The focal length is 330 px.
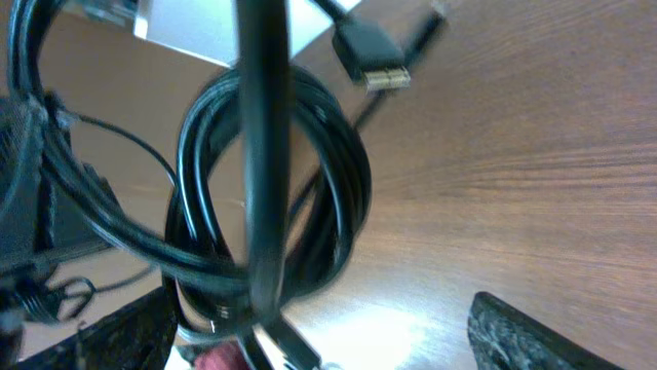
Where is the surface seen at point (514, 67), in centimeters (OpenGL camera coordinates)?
(22.2, 13.8, -38.8)

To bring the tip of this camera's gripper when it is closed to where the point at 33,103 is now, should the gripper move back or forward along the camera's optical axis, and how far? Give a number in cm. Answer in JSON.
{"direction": "forward", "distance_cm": 4.7}

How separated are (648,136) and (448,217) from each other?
208mm

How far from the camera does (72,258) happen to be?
0.611ft

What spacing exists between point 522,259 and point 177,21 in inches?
35.59

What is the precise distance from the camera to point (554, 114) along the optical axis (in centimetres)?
34.4

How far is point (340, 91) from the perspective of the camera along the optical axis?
0.70 meters

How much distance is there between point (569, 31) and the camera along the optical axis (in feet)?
1.13

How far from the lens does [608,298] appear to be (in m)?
0.28

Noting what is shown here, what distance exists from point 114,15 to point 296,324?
36.60 inches

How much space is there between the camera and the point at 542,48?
1.195 ft

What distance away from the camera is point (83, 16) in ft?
2.81

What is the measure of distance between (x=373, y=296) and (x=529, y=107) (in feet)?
1.12

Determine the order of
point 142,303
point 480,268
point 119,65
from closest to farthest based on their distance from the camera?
point 142,303, point 480,268, point 119,65

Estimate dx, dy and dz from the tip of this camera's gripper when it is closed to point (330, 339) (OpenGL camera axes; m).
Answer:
(0.008, -0.245, -0.505)

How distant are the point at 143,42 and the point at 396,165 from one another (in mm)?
826

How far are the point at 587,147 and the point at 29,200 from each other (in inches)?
16.57

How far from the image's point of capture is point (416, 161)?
0.49 meters

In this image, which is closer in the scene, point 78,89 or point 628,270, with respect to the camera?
point 628,270

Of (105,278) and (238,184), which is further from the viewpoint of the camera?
(238,184)

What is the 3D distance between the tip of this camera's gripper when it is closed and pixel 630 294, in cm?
31.4

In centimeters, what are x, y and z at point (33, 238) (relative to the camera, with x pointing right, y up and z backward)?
(-14.4, -2.7, -16.3)

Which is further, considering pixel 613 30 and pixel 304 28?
pixel 304 28

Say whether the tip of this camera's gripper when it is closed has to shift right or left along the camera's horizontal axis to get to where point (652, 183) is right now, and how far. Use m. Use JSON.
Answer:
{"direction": "right", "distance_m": 0.270}

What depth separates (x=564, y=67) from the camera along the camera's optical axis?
13.48 inches

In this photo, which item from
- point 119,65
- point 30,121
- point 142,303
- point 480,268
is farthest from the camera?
point 119,65

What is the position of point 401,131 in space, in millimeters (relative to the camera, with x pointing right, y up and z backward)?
(121, 85, -530)
